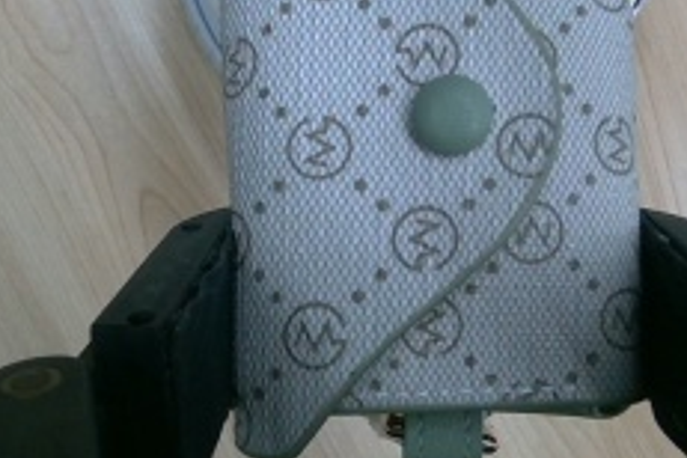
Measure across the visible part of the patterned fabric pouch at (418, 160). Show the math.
Real size ≈ 5.0 cm
Edge pixels: (230, 160), (634, 160)
Size in the image = 634 - 230 = 404 px
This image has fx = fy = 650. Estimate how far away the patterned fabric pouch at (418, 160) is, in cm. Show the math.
Depth = focal length * real size / size in the image = 650 * 5.0 / 404 = 8.0 cm
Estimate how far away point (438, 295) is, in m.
0.076
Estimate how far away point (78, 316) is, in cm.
22.3
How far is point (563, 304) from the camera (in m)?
0.078
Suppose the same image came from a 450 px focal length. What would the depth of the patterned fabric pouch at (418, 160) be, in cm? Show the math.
Depth = focal length * real size / size in the image = 450 * 5.0 / 404 = 5.6 cm
